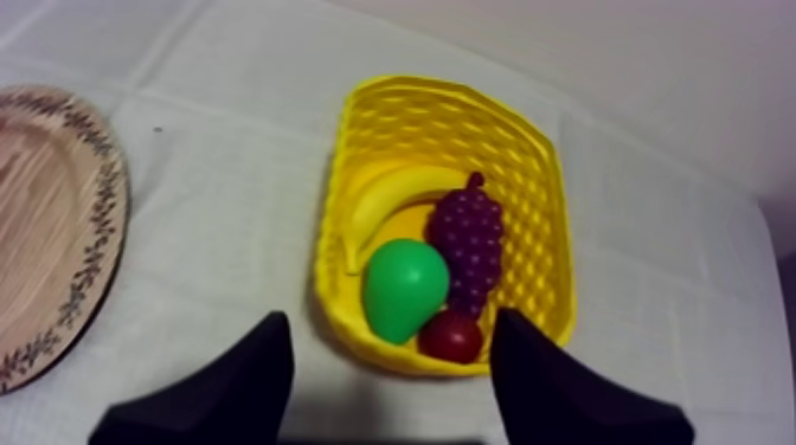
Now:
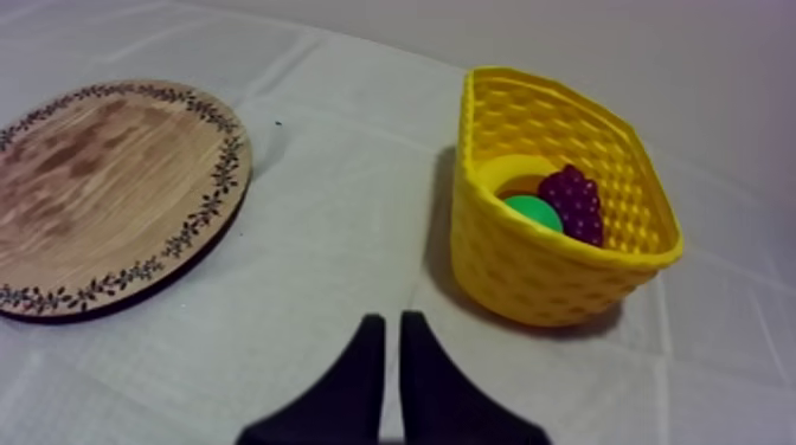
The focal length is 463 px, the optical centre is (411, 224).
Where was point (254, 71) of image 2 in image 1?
[139, 52]
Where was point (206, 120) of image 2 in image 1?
[83, 139]
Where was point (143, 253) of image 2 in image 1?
[41, 323]
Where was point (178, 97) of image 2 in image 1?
[55, 108]
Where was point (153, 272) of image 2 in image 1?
[53, 346]
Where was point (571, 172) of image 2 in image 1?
[474, 190]
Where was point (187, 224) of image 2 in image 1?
[74, 286]
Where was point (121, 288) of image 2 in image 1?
[30, 365]
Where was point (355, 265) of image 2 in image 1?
[233, 315]
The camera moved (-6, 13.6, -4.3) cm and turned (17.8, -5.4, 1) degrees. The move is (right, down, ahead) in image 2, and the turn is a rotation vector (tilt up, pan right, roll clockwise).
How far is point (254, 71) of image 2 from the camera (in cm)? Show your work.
In image 1: (139, 52)
Lens distortion: too large to triangulate
Estimated depth: about 49.1 cm
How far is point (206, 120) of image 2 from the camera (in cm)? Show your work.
In image 1: (83, 139)
Lens distortion: too large to triangulate
Estimated depth: about 40.2 cm
